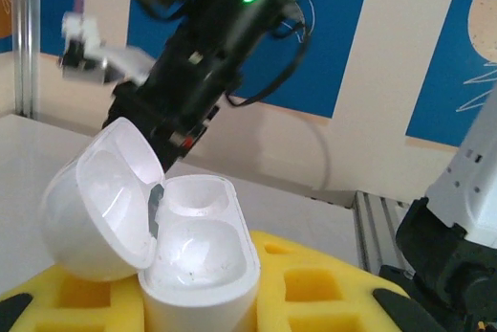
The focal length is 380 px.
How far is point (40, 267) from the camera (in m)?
0.42
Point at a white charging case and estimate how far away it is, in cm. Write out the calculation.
Position in the image: (199, 272)
Edges: (71, 162), (254, 315)
Apparent size = sqrt((254 - 71)^2 + (315 - 162)^2) = 239 px
Real size ≈ 4.1 cm
Distance from the camera = focal length * real size / apparent size = 380 * 4.1 / 239 = 6.5 cm
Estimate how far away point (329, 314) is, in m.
0.06
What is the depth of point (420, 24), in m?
0.59
